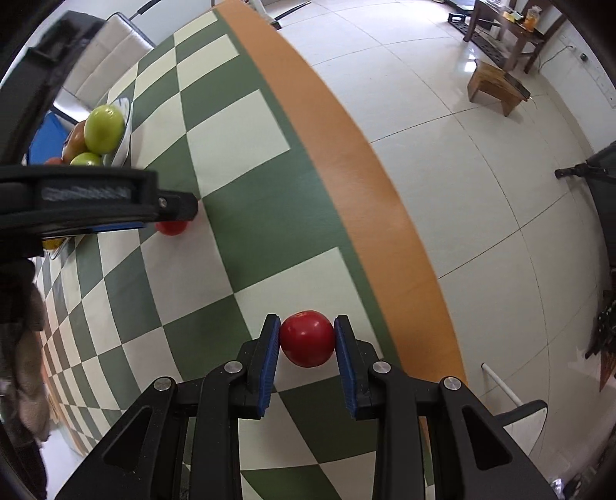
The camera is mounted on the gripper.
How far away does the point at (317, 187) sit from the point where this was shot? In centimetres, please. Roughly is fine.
The camera is 14 centimetres from the point at (317, 187).

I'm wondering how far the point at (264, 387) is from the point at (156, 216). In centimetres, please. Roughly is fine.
Somewhere around 10 centimetres.

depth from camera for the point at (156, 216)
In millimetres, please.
Looks like 109 millimetres.

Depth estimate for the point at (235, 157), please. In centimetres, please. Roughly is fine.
Its depth is about 16 centimetres.

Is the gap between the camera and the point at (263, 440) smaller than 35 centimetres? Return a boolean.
True

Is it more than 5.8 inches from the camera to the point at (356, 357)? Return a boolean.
False

